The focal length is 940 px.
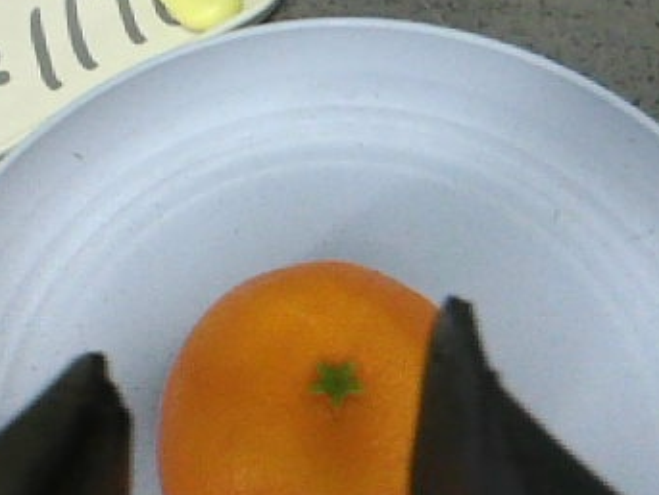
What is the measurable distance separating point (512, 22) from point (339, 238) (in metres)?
0.094

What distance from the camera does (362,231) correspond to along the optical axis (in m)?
0.263

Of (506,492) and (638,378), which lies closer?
(506,492)

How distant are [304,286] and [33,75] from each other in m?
0.126

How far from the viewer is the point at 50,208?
24.3 cm

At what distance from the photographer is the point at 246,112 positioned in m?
0.262

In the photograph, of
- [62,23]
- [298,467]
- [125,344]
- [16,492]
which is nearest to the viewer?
[16,492]

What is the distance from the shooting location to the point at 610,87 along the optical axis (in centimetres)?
29.0

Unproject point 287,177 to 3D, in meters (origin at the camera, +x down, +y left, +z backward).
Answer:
(-0.020, 0.012, -0.265)

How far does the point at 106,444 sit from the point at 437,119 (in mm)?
179

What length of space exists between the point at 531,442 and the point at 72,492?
0.151 ft

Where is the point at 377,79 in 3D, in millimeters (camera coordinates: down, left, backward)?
(-47, -13, -262)

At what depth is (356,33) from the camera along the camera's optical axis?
0.836 feet

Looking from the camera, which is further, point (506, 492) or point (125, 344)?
point (125, 344)

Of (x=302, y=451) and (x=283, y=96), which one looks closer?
(x=302, y=451)

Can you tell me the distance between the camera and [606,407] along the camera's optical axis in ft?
0.816

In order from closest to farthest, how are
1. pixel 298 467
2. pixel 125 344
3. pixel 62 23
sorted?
1. pixel 298 467
2. pixel 125 344
3. pixel 62 23

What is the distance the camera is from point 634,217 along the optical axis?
256mm

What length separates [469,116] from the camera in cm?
26.4

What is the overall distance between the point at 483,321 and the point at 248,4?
4.61 inches

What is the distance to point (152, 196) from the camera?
0.843ft

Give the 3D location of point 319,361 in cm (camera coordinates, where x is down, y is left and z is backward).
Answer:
(2.3, 0.2, -19.1)
